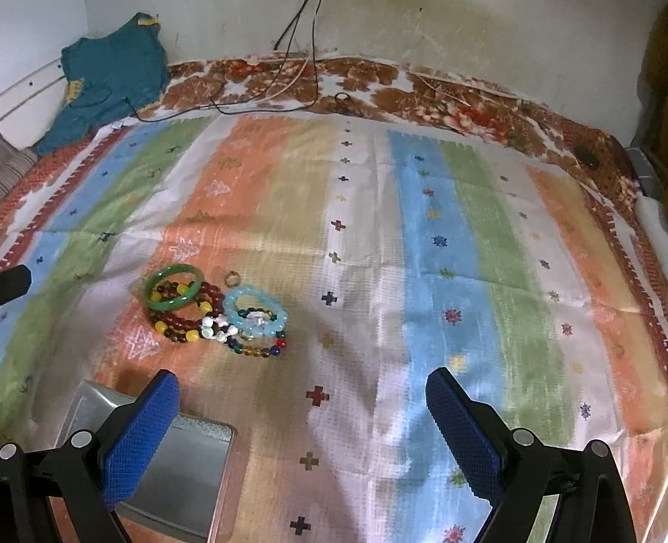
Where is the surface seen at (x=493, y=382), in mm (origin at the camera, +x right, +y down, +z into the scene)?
(170, 113, 280)

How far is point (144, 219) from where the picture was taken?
38.4 cm

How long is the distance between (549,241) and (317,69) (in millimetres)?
750

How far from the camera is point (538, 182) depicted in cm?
56.9

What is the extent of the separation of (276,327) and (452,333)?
184 millimetres

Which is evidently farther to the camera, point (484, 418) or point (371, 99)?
point (371, 99)

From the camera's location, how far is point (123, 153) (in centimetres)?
51.2

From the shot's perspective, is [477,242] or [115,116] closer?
[477,242]

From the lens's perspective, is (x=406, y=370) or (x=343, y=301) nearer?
(x=406, y=370)

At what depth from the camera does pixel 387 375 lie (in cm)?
27.4

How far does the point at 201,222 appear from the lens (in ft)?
1.281

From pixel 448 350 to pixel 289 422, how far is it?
0.569ft

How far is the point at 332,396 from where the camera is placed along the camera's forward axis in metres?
0.253

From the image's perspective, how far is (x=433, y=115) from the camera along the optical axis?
691mm

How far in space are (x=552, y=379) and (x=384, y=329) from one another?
0.222 m

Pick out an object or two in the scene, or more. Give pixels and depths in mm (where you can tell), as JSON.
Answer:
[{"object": "light blue bead bracelet", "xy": [255, 311]}, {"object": "dark multicolour bead string", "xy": [261, 346]}, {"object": "small ring", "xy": [232, 277]}, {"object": "empty metal tin", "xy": [180, 474], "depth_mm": 194}, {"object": "green bangle", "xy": [172, 286]}]

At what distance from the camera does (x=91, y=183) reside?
44.7cm

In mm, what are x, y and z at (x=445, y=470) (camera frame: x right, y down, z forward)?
(102, 171, 220)
